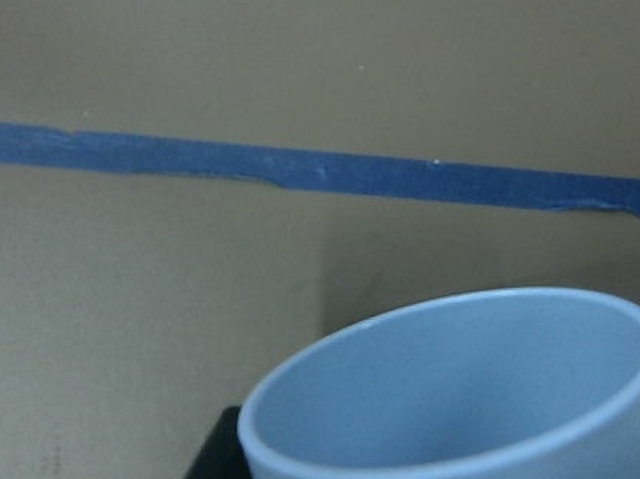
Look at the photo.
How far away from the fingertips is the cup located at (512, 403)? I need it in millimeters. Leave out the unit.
14
